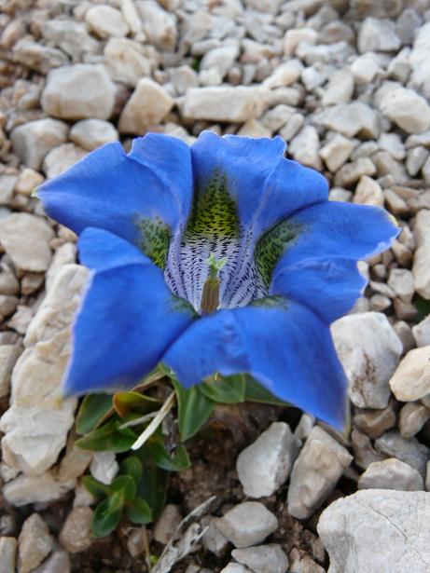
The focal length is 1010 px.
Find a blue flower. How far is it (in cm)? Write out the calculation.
Location: (213, 266)
Endpoints: (48, 212), (353, 302)
Apparent size = √((353 − 48)² + (302 − 212)²) = 318 px
Real size ≈ 4.6 cm
Distance from the camera = focal length × real size ÷ apparent size = 1010 × 4.6 ÷ 318 = 14.6 cm
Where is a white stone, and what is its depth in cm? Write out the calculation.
Location: (367, 356)
Endpoints: (361, 313), (374, 407)
Apparent size = √((374 − 361)² + (407 − 313)²) = 95 px
Real size ≈ 1.7 cm
Distance from the camera = focal length × real size ÷ apparent size = 1010 × 1.7 ÷ 95 = 18.1 cm
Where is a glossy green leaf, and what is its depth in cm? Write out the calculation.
Location: (108, 438)
Endpoints: (76, 443), (135, 434)
Apparent size = √((135 − 76)² + (443 − 434)²) = 60 px
Real size ≈ 1.0 cm
Distance from the camera = focal length × real size ÷ apparent size = 1010 × 1.0 ÷ 60 = 16.8 cm
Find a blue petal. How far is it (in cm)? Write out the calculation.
Location: (268, 355)
Endpoints: (184, 333), (344, 375)
Apparent size = √((344 − 184)² + (375 − 333)²) = 165 px
Real size ≈ 2.2 cm
Distance from the camera = focal length × real size ÷ apparent size = 1010 × 2.2 ÷ 165 = 13.5 cm
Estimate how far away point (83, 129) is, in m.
0.22
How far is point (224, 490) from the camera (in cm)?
17.6
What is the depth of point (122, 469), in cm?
17.7
